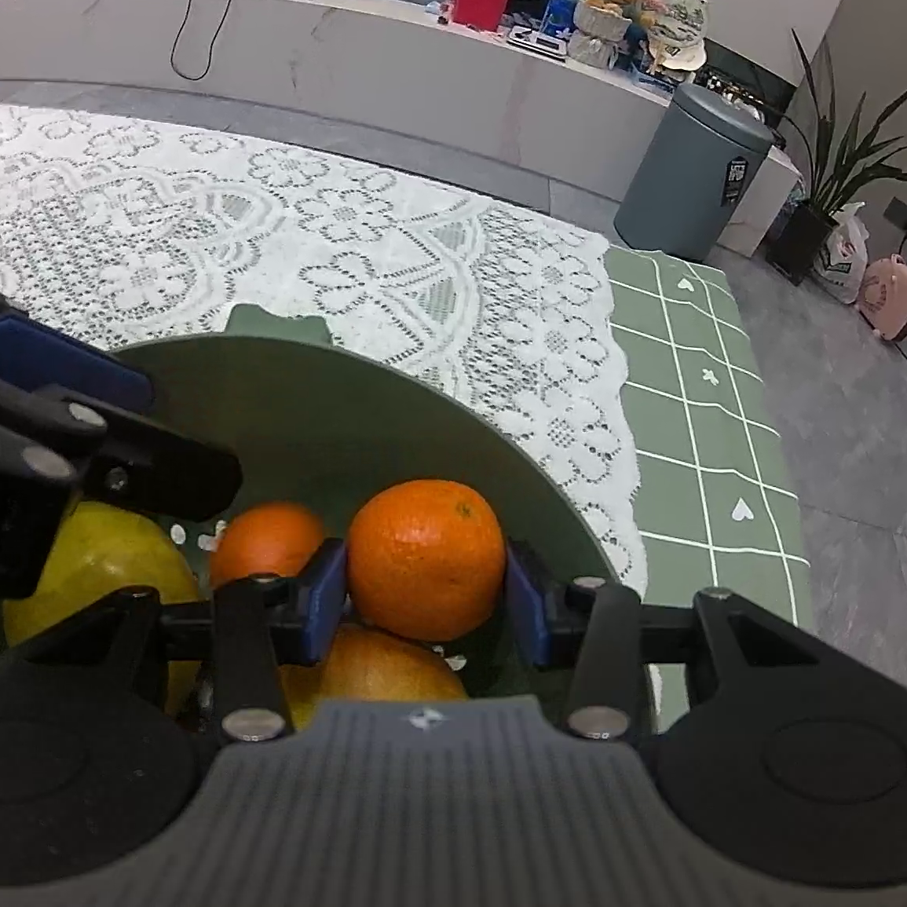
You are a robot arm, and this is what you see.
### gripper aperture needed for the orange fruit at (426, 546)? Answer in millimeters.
Approximately 38 mm.

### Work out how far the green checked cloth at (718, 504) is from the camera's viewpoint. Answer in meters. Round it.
I'd say 0.28 m.

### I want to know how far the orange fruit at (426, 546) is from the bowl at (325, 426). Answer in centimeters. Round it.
It's about 6 cm.

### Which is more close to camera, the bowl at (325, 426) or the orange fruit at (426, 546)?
That's the orange fruit.

